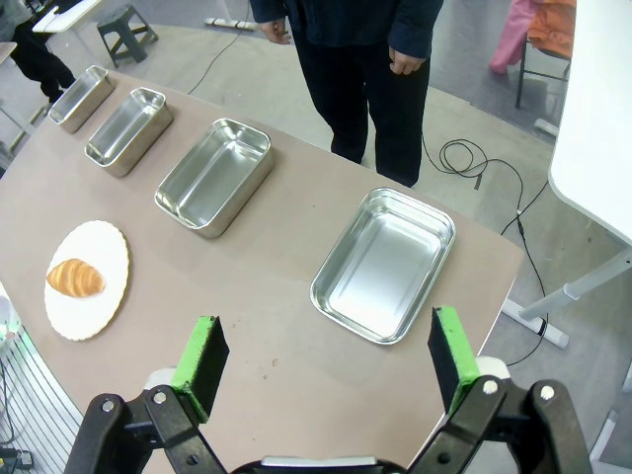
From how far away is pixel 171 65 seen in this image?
2.155 metres

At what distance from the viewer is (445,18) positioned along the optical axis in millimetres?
1916

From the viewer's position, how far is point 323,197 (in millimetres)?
527

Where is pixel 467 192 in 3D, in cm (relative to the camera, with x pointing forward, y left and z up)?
(144.7, -65.6, 22.6)

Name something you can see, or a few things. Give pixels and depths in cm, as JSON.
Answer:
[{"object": "bread", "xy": [74, 277], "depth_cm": 50.7}]

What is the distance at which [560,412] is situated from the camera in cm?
7.3

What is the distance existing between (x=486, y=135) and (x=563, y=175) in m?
1.202

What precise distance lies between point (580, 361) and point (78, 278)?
158.6 centimetres

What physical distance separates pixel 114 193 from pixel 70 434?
53.5 centimetres

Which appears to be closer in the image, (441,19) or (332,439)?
(332,439)

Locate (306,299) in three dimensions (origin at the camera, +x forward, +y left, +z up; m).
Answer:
(0.475, 0.013, -0.075)

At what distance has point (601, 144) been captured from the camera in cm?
49.6

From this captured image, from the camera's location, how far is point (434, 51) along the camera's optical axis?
181.4cm

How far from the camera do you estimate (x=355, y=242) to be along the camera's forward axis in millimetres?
482

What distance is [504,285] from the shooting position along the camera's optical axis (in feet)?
1.427

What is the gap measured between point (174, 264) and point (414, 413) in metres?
0.408

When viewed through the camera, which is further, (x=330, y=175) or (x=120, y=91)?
(x=120, y=91)

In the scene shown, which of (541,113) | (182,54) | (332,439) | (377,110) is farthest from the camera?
(182,54)
